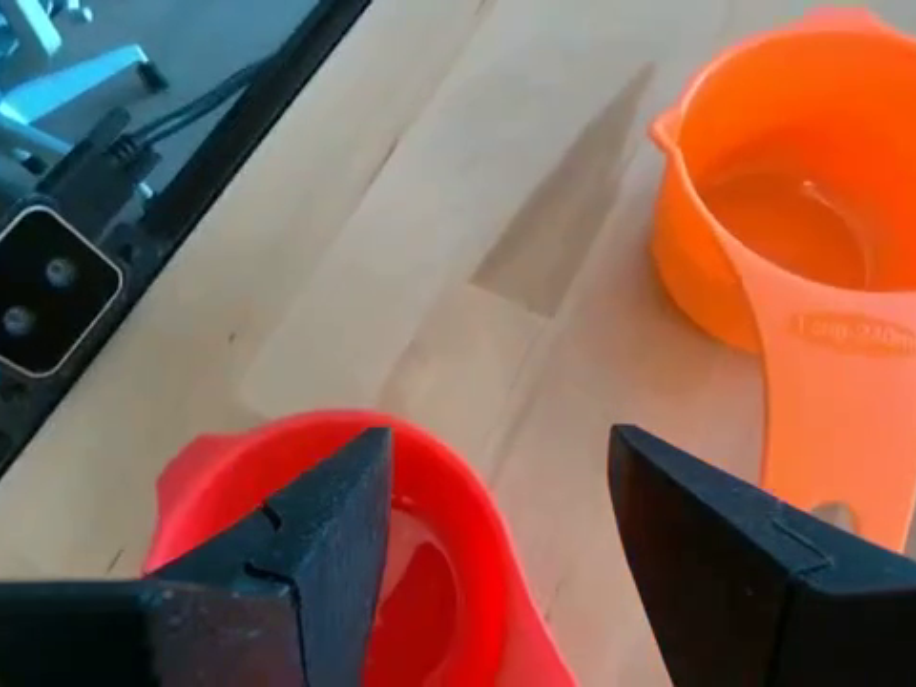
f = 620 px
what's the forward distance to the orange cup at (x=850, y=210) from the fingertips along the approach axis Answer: About 10.2 cm.
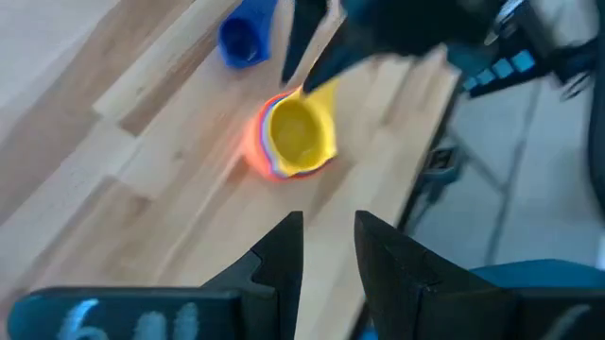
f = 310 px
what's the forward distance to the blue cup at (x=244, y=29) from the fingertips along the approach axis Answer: About 26.4 cm.
